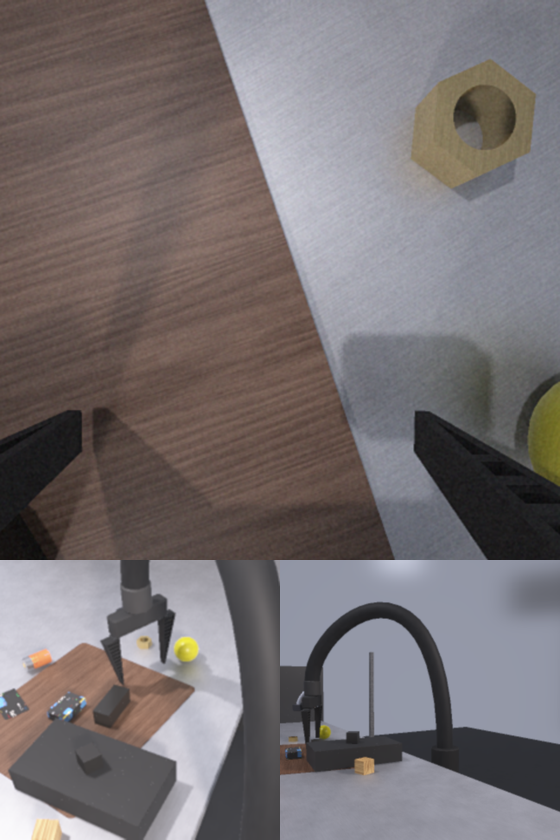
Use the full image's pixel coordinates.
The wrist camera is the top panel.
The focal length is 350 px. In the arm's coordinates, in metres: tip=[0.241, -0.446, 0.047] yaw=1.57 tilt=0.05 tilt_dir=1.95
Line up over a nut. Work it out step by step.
Nut: at (491, 111)
Spot straight below the gripper: (250, 415)
Gap right in the image ≈ 0.083 m
Gap up in the image ≈ 0.107 m
Image right, in the arm's axes = (cos(yaw), sin(yaw)) = (cos(1.57), sin(1.57)) = (0.001, 1.000)
Image up, in the arm's axes = (-sin(yaw), cos(yaw)) = (-1.000, 0.001)
Move = gap right × image right + gap up × image up = 0.083 × (0.001, 1.000) + 0.107 × (-1.000, 0.001) = (-0.107, 0.083) m
New position = tip + move = (0.241, -0.446) + (-0.107, 0.083) = (0.134, -0.363) m
Length of the move = √((-0.107)² + 0.083²) = 0.135 m
Already lined up (within 0.02 m)? 0.135 ≥ 0.02, so no
